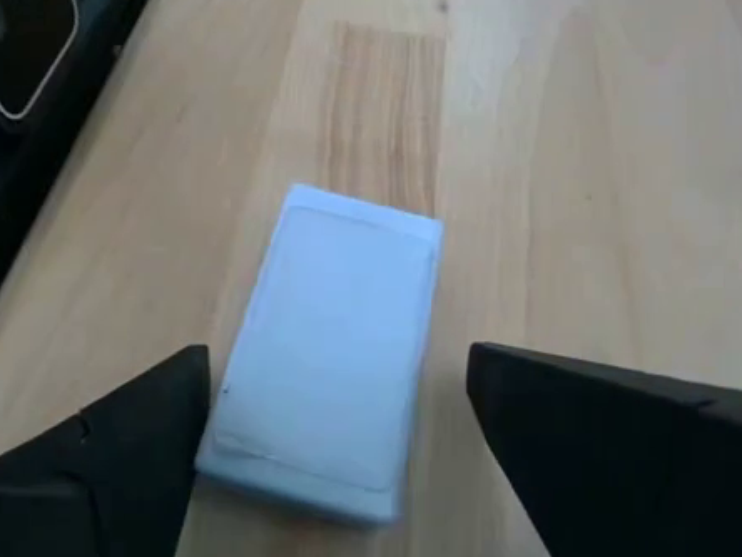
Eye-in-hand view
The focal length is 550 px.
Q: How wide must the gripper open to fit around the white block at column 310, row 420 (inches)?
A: 1.3 inches
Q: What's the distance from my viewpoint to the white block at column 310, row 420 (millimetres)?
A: The white block at column 310, row 420 sits about 91 millimetres away.
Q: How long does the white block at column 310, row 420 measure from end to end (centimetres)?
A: 5.9 centimetres, roughly.
